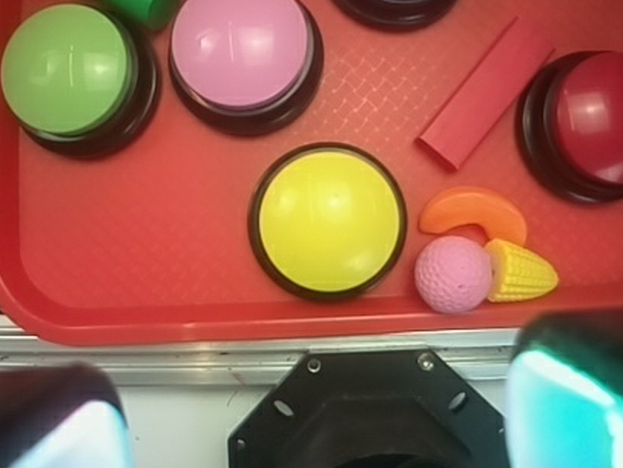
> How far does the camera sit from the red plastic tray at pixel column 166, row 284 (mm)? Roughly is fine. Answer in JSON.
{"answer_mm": 286}
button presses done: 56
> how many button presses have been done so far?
56 button presses have been done so far.
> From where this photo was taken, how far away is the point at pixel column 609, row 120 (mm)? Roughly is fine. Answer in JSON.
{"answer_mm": 251}
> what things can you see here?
dome buttons, red block, pink ball, orange curved piece, toy corn, red tray
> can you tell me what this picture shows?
a red tray seen from above, holding several colourful dome buttons with black bases, a red block, a pink textured ball and a couple of small toy-like pieces, with parts of the gripper at the bottom.
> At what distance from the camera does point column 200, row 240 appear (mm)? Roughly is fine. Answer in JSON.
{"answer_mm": 286}
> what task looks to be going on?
maybe pressing buttons or picking up objects
